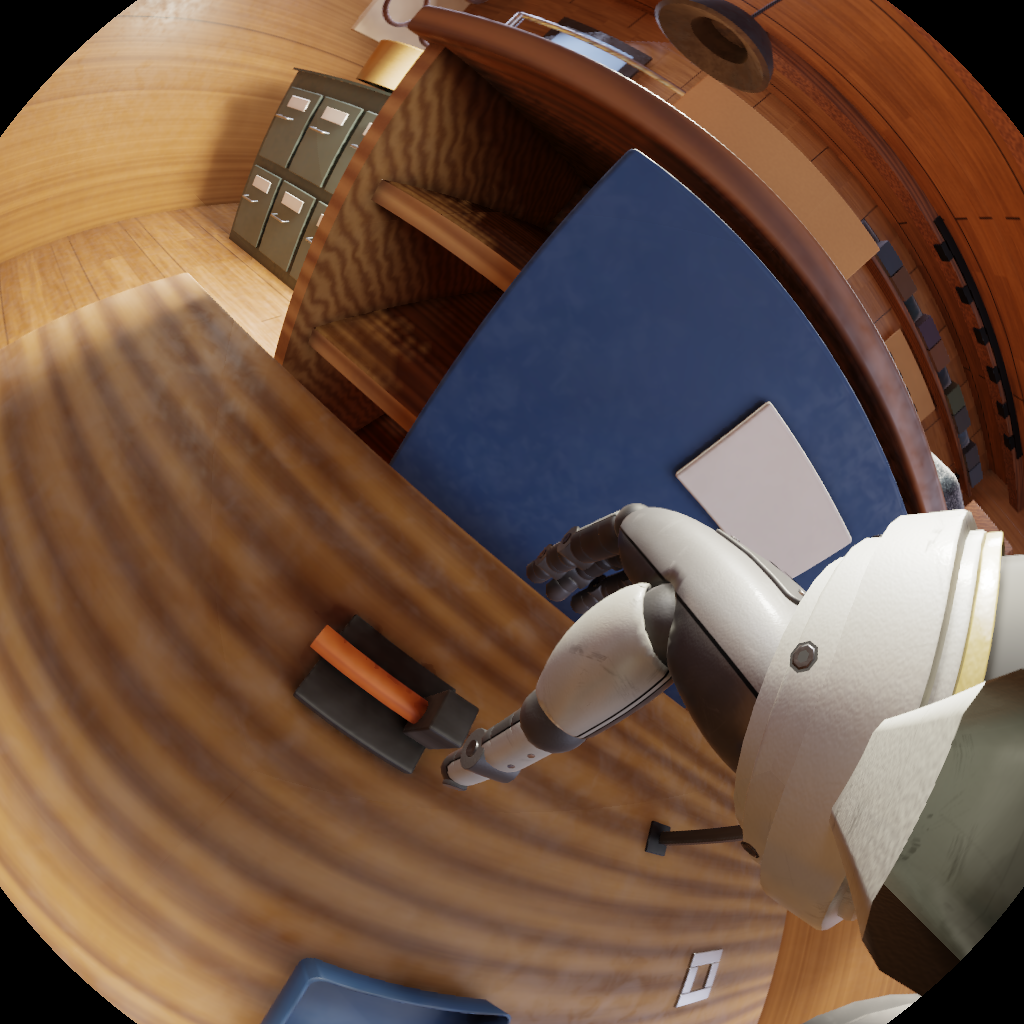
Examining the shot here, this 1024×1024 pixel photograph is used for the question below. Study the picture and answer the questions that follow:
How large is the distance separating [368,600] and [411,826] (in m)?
0.184

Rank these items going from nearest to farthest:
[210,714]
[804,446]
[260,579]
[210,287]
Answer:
[210,714] < [260,579] < [804,446] < [210,287]

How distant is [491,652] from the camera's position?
0.335 m

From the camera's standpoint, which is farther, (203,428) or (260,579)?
(203,428)

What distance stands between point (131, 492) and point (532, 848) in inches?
17.41

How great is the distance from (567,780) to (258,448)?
1.386 ft

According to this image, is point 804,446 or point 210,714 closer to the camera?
point 210,714

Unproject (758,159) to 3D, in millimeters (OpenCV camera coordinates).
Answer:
(307, -439, 257)

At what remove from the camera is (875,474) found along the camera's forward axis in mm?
330

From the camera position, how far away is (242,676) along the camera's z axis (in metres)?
0.199

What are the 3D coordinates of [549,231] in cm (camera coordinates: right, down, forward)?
(14.0, -105.0, 116.2)

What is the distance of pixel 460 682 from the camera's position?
0.300 meters

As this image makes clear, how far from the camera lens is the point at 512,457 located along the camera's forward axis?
0.518 meters

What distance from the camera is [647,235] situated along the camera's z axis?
30.5 centimetres

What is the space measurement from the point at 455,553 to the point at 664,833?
1.302ft

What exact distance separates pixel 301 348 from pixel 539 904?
0.913 meters

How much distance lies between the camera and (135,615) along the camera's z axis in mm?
164

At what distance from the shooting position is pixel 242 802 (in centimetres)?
15.0

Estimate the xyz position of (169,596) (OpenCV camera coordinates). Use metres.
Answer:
(-0.242, 0.060, 0.189)

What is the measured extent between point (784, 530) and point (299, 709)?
555 millimetres

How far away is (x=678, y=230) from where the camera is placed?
0.951 ft

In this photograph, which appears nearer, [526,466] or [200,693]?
[200,693]

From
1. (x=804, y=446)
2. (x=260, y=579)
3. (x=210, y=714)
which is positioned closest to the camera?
(x=210, y=714)
